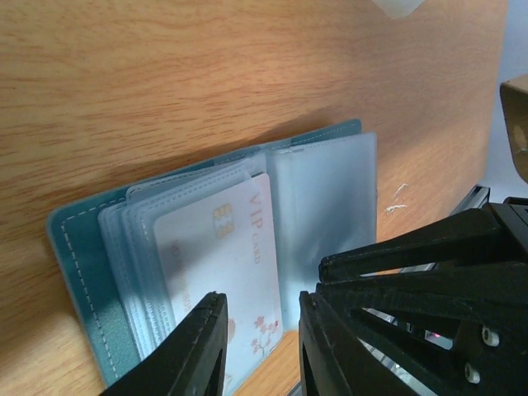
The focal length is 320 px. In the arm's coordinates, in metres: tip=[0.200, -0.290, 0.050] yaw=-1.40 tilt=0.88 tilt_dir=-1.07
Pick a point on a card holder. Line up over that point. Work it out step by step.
Card holder: pixel (77, 238)
Spot straight below the gripper: (204, 280)
Error right in the image ≈ -0.036 m
Error up in the image ≈ 0.022 m
Image right, in the arm's axes = (cos(yaw), sin(yaw)) = (cos(-1.40), sin(-1.40)) = (0.170, -0.985)
Image up, in the arm's axes = (-sin(yaw), cos(yaw)) = (0.985, 0.170)
Move = error right × image right + error up × image up = -0.036 × (0.170, -0.985) + 0.022 × (0.985, 0.170) = (0.016, 0.039) m
New position = tip + move = (0.200, -0.290) + (0.016, 0.039) = (0.216, -0.251) m
Length of the move = √(0.016² + 0.039²) = 0.042 m
Lined up to begin with (within 0.02 m)? 0.042 ≥ 0.02, so no
